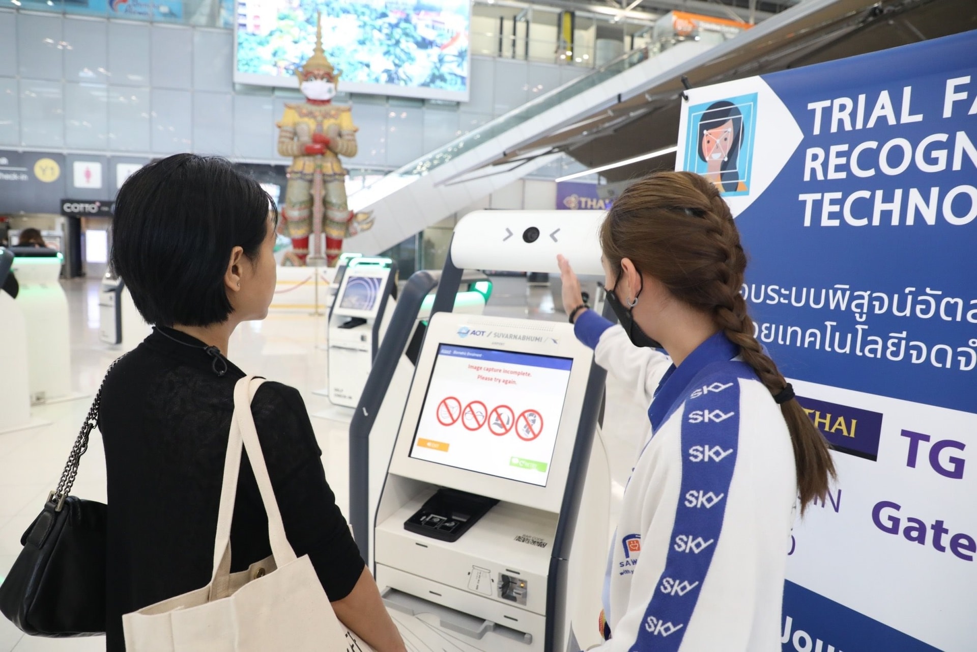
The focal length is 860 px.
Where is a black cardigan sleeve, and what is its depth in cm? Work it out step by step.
Pixel: (302, 490)
Edge pixels: (263, 384), (343, 597)
Size in pixels = sqrt((343 - 263)^2 + (597 - 384)^2) = 228 px
Physical size: about 33.5 cm
Distance from the camera = focal length * physical size / size in pixels = 860 * 33.5 / 228 = 126.4 cm
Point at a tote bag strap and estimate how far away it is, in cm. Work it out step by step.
Pixel: (231, 489)
Edge pixels: (223, 596), (250, 375)
Size in pixels = sqrt((250 - 223)^2 + (596 - 375)^2) = 223 px
Physical size: about 31.6 cm
Distance from the camera = focal length * physical size / size in pixels = 860 * 31.6 / 223 = 121.9 cm
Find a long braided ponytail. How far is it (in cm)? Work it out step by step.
Pixel: (709, 283)
Edge pixels: (642, 181), (830, 480)
Size in pixels = sqrt((830 - 642)^2 + (480 - 181)^2) = 353 px
Physical size: about 53.4 cm
Distance from the camera = focal length * physical size / size in pixels = 860 * 53.4 / 353 = 130.1 cm
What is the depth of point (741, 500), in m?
1.175
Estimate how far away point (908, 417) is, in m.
1.865
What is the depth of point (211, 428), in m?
1.256
